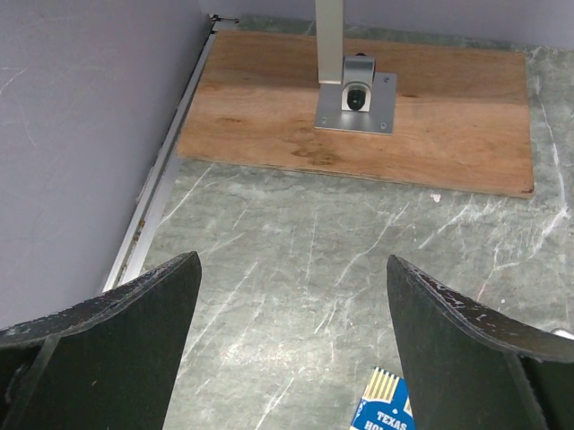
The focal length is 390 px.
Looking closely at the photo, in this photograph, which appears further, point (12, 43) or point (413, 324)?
point (12, 43)

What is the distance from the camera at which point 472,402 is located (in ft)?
0.231

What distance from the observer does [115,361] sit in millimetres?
87

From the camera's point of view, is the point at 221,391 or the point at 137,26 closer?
the point at 221,391

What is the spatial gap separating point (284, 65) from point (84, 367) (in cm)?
52.9

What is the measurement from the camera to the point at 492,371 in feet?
0.205

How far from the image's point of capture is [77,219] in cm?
43.3

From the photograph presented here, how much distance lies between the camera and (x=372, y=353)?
0.392 m

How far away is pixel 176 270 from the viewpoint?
0.412 feet

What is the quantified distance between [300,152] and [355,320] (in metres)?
0.213

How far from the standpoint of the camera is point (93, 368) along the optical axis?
0.079m

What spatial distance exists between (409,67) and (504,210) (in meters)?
0.232

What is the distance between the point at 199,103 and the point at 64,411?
0.505 m

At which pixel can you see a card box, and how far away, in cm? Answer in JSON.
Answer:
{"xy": [386, 406], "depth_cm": 35.2}

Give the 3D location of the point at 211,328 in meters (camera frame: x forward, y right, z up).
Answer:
(0.421, -0.081, -0.122)

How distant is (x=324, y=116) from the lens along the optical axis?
0.500 m

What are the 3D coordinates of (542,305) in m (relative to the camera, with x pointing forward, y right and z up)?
(0.391, 0.270, -0.096)
